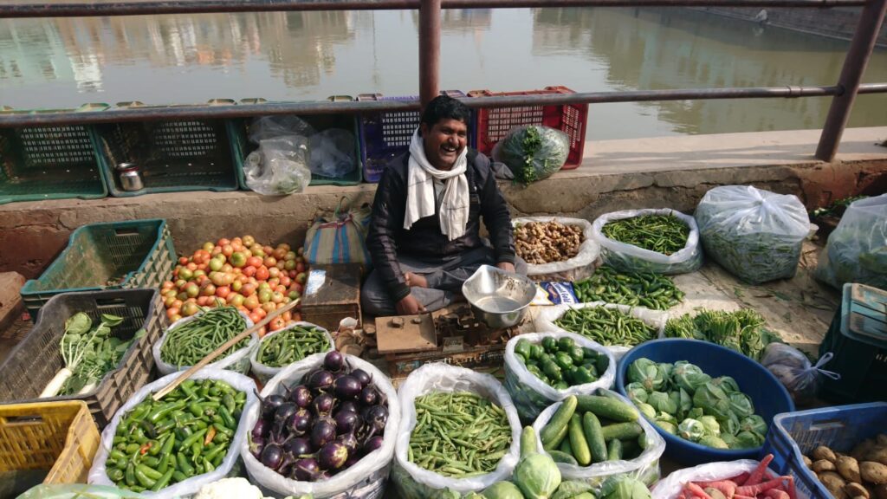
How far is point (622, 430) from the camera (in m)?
2.266
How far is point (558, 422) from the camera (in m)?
2.305
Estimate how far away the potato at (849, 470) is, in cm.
211.3
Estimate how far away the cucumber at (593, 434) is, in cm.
221.9
